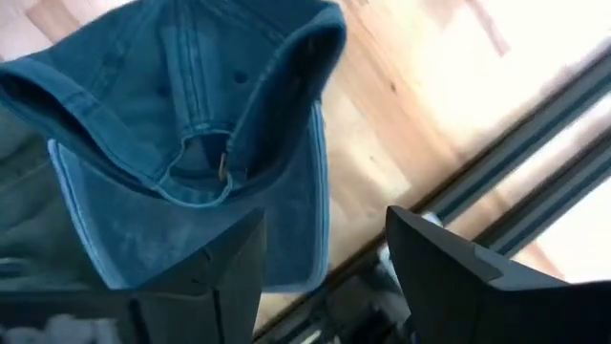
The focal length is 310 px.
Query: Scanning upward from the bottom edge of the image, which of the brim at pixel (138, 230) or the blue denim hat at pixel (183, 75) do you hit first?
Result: the brim
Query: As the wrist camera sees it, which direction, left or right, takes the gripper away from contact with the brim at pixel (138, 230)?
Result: right
